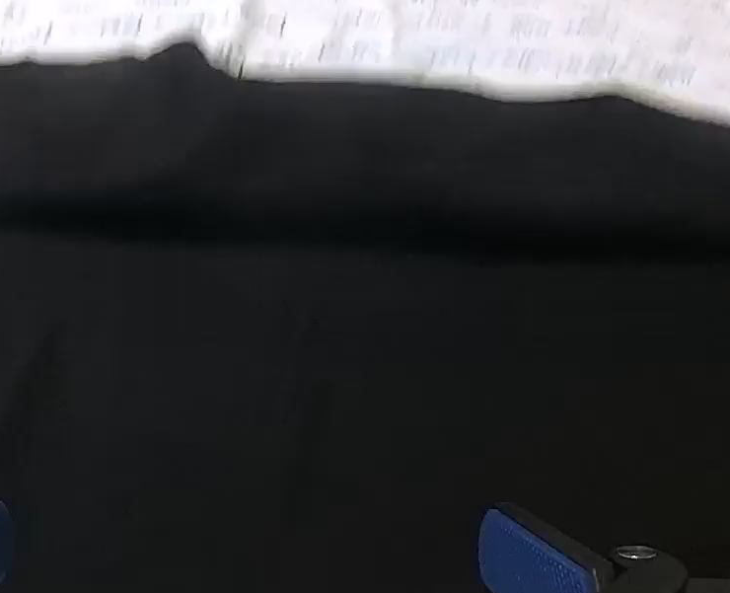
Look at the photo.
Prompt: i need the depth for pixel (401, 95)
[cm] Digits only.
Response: 37.0

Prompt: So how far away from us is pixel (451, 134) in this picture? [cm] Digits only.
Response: 33.9

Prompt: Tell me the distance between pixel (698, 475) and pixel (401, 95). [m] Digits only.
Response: 0.239

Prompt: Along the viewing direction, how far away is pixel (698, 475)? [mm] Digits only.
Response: 212

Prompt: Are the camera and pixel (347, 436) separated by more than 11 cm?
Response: yep

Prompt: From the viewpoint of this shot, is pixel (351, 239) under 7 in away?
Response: nope

